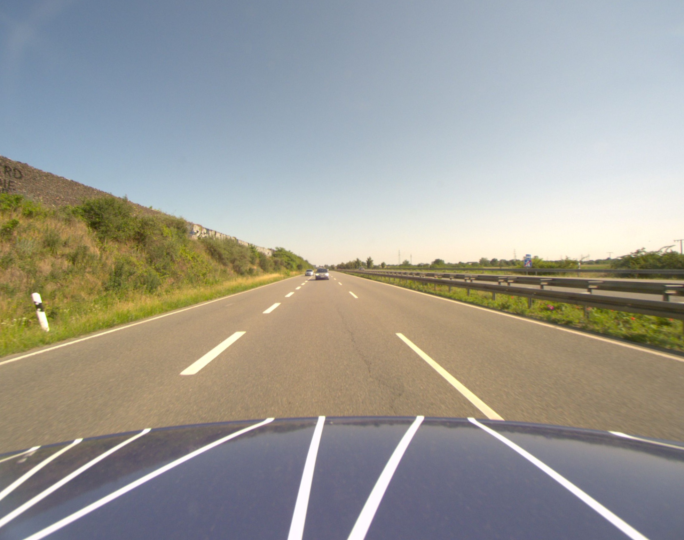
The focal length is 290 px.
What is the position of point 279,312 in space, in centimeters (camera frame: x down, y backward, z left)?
(165, -1111, 248)

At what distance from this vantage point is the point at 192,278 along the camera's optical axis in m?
21.8

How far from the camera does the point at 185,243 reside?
2593 centimetres

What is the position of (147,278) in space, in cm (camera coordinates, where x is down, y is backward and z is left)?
(46, -1559, 1097)

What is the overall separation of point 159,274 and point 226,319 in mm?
9755

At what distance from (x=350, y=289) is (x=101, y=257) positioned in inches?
565

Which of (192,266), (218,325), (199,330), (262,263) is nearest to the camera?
(199,330)

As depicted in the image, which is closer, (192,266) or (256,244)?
(192,266)

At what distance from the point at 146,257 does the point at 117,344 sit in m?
13.7

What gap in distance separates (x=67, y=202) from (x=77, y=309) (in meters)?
10.1

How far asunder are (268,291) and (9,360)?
16.7 meters

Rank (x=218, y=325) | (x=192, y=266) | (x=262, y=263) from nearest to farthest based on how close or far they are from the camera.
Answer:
1. (x=218, y=325)
2. (x=192, y=266)
3. (x=262, y=263)

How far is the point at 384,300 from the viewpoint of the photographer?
1326 centimetres

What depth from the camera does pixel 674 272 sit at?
85.0 ft

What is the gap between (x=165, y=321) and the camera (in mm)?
9738

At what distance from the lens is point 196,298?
48.2 ft

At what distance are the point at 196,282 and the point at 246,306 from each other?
11711 millimetres

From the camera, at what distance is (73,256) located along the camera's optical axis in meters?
12.4

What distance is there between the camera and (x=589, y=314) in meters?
7.69

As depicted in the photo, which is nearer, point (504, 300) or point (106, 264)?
point (504, 300)

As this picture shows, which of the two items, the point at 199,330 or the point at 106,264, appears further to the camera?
the point at 106,264

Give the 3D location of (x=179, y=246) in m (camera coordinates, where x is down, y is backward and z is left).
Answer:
(-1.76, -21.14, 12.29)

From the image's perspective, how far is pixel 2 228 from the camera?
33.9 ft
